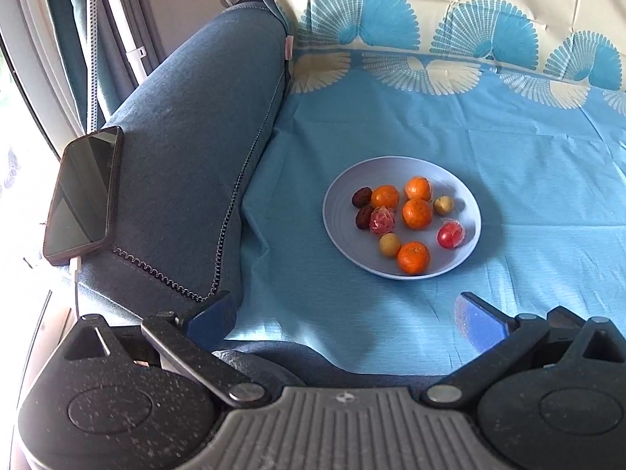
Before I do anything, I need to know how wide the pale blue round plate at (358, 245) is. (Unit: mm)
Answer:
about 197 mm
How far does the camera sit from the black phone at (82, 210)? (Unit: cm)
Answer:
about 22.6 cm
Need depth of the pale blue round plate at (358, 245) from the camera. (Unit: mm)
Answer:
about 391 mm
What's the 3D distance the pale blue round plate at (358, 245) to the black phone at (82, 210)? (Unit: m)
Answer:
about 0.297 m
